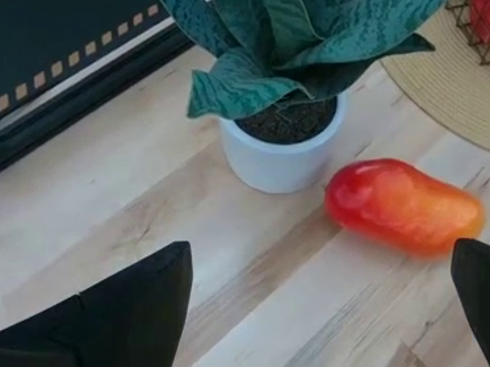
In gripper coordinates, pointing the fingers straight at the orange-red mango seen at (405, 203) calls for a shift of 7.4 centimeters right and 5.8 centimeters down.
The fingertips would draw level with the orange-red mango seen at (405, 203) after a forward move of 17.9 centimeters.
